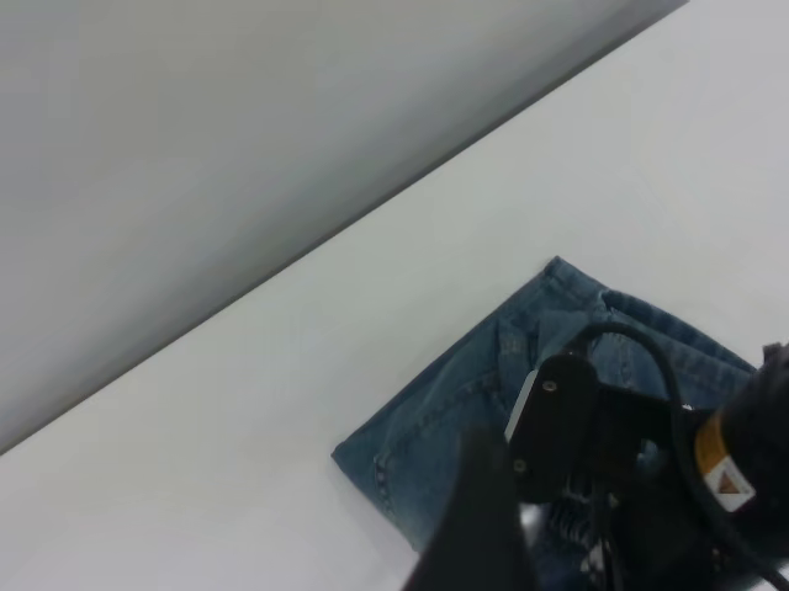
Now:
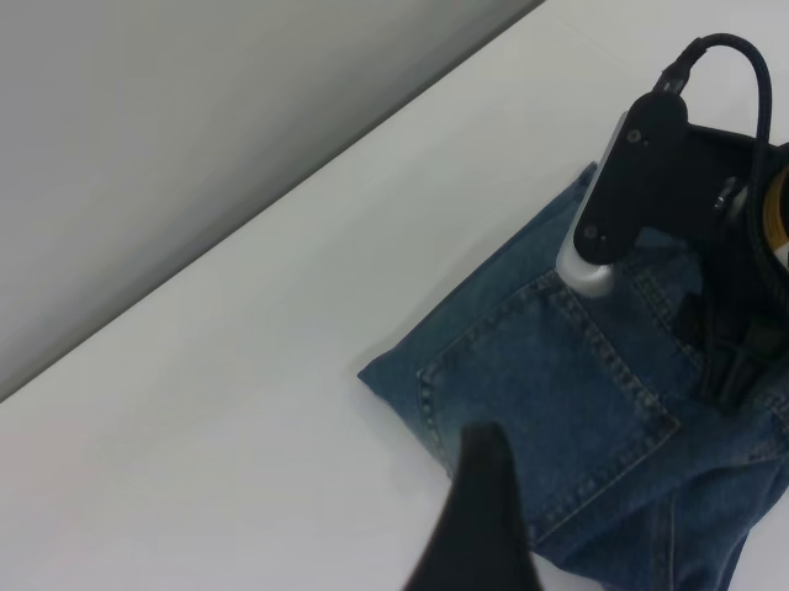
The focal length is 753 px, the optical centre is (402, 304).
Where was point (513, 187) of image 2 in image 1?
[482, 281]
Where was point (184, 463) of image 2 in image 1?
[162, 529]
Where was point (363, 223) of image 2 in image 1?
[343, 307]
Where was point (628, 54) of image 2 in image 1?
[587, 168]
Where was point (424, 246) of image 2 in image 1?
[399, 331]
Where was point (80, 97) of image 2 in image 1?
[96, 187]
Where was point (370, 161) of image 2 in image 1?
[353, 252]
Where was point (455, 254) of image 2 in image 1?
[427, 339]
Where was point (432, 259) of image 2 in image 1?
[406, 343]
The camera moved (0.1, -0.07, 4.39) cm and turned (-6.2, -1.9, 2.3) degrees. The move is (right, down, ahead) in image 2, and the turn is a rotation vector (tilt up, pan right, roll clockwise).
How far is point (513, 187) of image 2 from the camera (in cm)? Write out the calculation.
Match in image 1: (482, 281)
Lens distortion: small
Without the rotation = (482, 281) rotated by (6.2, 1.9, -2.3) degrees = (506, 195)
Parallax in y = 195 − 187 = 8 px, too small to triangulate
Estimated depth ≈ 53.5 cm
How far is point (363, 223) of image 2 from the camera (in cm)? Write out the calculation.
Match in image 1: (343, 307)
Lens distortion: small
Without the rotation = (343, 307) rotated by (6.2, 1.9, -2.3) degrees = (366, 227)
Parallax in y = 227 − 223 = 4 px, too small to triangulate
Estimated depth ≈ 54.2 cm
